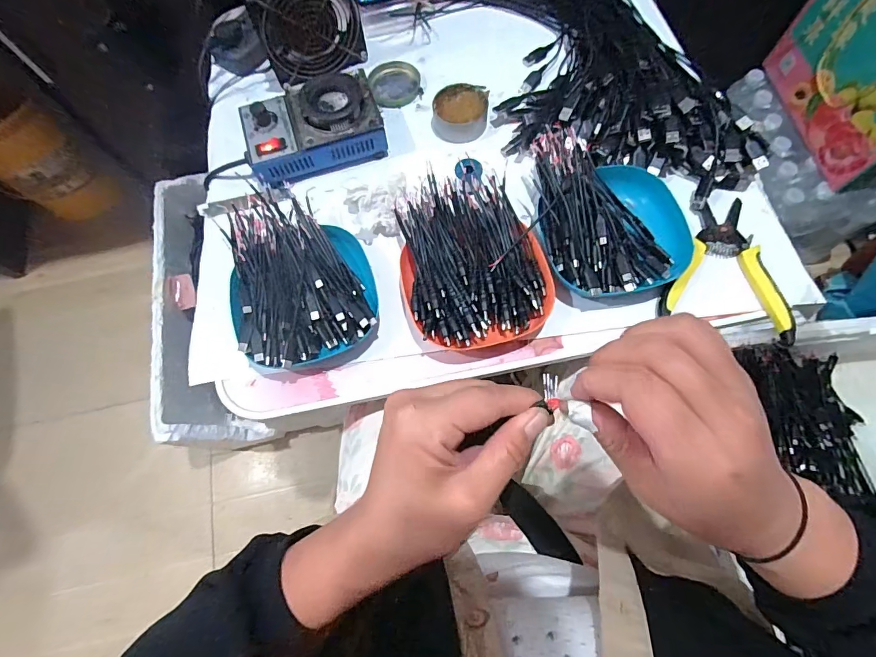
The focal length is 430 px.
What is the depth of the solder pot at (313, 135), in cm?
48.1
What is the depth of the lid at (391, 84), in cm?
54.2
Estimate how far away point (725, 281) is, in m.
0.416
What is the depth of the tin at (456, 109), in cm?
50.9
